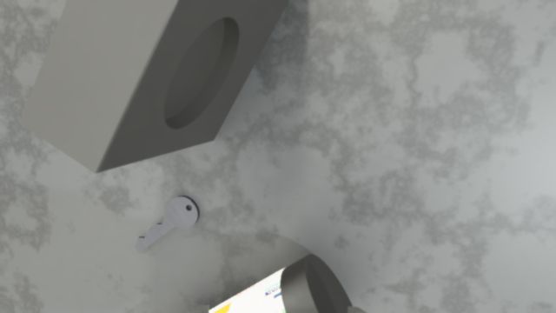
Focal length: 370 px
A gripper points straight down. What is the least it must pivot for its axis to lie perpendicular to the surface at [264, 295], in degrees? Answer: 67
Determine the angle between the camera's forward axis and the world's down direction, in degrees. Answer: 14
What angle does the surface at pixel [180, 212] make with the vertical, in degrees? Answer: 90
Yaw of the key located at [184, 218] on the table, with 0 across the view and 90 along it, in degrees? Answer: 46
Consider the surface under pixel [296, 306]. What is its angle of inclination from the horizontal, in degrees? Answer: 38
